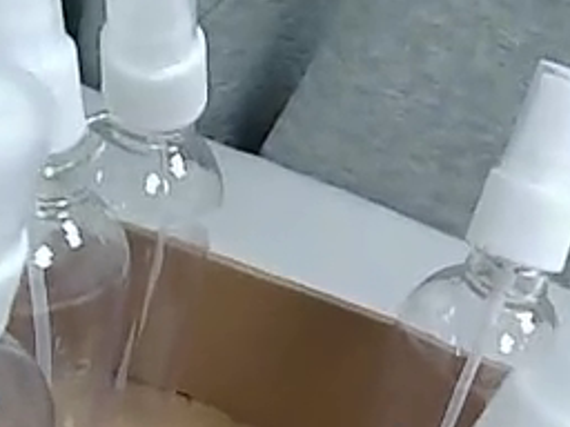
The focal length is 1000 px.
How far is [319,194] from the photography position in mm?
468

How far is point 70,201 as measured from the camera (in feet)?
0.754

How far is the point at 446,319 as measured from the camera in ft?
0.762

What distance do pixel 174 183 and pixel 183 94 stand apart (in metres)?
0.024

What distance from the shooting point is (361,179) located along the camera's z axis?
46.6 cm

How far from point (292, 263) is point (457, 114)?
3.77 inches

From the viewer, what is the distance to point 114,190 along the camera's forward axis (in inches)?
10.07

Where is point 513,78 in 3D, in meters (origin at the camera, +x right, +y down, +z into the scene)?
(0.094, -0.057, 0.415)

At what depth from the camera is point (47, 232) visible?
8.78 inches

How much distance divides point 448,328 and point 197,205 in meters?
0.075

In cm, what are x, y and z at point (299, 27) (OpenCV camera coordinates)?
(0.7, -8.0, 45.1)

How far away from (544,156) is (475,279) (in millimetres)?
34

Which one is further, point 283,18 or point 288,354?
point 283,18

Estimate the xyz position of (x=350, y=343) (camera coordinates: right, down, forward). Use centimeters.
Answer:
(1.8, 3.7, 28.8)

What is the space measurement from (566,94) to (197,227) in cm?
10.7

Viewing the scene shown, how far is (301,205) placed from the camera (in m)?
0.459

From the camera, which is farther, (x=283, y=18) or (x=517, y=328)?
(x=283, y=18)

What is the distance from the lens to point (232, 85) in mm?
486

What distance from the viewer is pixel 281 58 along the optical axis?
1.523ft

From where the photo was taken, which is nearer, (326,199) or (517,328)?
(517,328)

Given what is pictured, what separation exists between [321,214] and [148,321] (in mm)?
182
